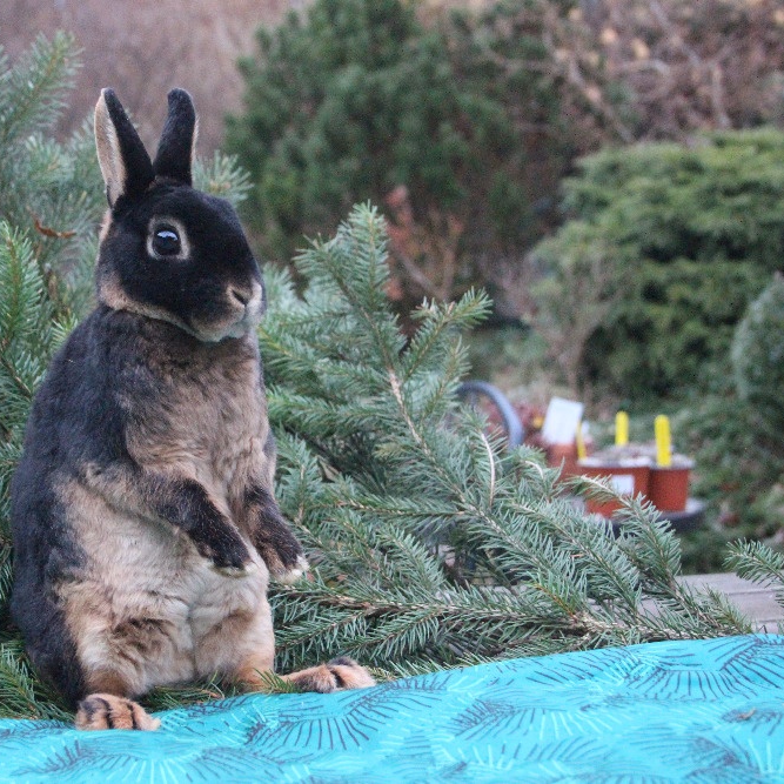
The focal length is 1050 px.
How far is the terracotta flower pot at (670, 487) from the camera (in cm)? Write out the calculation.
Edge pixels: (674, 456), (674, 511)
Real size ≈ 23.1 cm
Apparent size = 511 - 456 = 55 px
Distance from the camera = focal length * real size / apparent size = 1050 * 23.1 / 55 = 441.0 cm
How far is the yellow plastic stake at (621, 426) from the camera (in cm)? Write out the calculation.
Edge pixels: (622, 410), (621, 446)
Real size ≈ 15.5 cm
Apparent size = sqrt((622 - 621)^2 + (446 - 410)^2) = 36 px
Distance from the camera = focal length * real size / apparent size = 1050 * 15.5 / 36 = 452.1 cm
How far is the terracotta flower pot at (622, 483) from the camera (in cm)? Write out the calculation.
Edge pixels: (579, 467), (650, 467)
Real size ≈ 28.3 cm
Apparent size = 650 - 579 = 71 px
Distance from the camera = focal length * real size / apparent size = 1050 * 28.3 / 71 = 418.5 cm
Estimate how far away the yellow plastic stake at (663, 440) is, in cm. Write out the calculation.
Edge pixels: (661, 414), (664, 467)
Real size ≈ 21.0 cm
Apparent size = sqrt((664 - 661)^2 + (467 - 414)^2) = 53 px
Distance from the camera = focal length * real size / apparent size = 1050 * 21.0 / 53 = 416.0 cm
